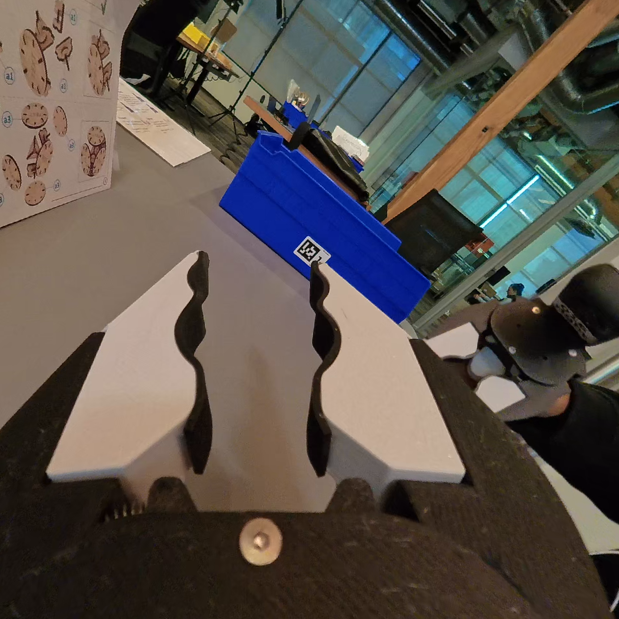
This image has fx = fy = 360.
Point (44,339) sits 152 mm from the camera.
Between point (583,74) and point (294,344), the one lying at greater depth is point (583,74).
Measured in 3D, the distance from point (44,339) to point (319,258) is 352 mm.
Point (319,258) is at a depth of 469 mm.
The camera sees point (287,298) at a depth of 391 mm.
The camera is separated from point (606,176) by 3544 mm.
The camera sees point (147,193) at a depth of 329 mm.
